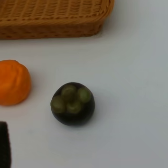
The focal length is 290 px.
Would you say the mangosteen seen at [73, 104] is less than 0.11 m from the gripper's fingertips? No
